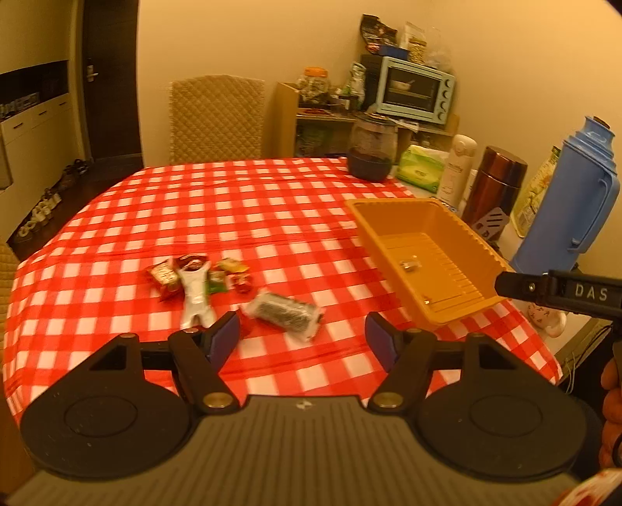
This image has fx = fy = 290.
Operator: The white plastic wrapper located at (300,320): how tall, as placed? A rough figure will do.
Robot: 2 centimeters
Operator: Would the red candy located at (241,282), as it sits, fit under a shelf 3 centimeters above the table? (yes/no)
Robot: yes
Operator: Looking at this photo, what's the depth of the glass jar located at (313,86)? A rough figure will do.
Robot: 122 centimeters
